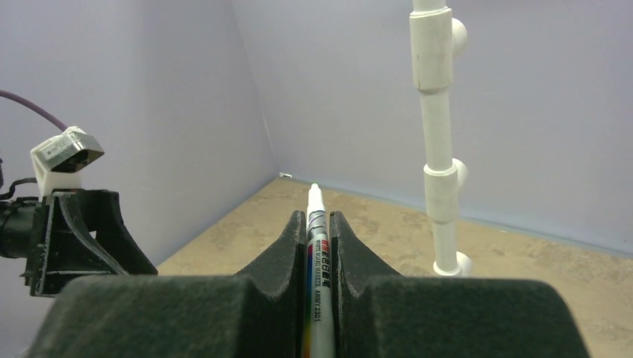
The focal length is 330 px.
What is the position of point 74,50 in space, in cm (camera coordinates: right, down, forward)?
(-49.2, -26.4, 63.4)

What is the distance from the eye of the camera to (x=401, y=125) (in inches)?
30.06

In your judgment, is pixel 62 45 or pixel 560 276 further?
pixel 62 45

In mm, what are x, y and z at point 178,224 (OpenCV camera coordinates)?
(-389, 111, 873)

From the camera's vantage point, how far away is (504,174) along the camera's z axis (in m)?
0.673

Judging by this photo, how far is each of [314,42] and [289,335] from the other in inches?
31.96

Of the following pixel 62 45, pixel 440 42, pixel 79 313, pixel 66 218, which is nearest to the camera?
pixel 79 313

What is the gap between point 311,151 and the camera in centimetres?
99.0

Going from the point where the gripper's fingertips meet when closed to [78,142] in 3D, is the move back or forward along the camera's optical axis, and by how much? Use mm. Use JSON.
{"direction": "forward", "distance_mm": 180}

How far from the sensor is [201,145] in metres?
0.891

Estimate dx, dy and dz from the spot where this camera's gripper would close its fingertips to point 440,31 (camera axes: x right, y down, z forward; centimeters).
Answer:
(9.7, -14.9, 11.1)

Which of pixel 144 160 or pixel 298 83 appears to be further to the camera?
pixel 298 83

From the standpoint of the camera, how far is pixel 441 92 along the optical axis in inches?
11.29

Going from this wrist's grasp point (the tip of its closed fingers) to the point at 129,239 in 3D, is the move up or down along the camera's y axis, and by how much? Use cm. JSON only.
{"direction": "down", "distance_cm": 3.9}

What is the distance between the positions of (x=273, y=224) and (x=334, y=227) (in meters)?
0.760

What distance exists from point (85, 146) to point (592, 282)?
0.770 metres

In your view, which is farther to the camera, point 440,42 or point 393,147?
point 393,147

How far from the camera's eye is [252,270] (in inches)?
3.44

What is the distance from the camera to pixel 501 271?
1.980 feet

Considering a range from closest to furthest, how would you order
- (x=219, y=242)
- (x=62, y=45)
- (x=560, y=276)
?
(x=560, y=276) → (x=62, y=45) → (x=219, y=242)

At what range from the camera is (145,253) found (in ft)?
2.680

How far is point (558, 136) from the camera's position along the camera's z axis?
22.89 inches

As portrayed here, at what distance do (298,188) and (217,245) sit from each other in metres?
0.301

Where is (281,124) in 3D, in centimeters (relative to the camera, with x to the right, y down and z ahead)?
(-13.0, -18.4, 101.3)

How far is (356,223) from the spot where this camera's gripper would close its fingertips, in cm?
67.4

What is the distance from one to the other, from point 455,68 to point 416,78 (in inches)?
15.91

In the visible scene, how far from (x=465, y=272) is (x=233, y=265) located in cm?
53.3
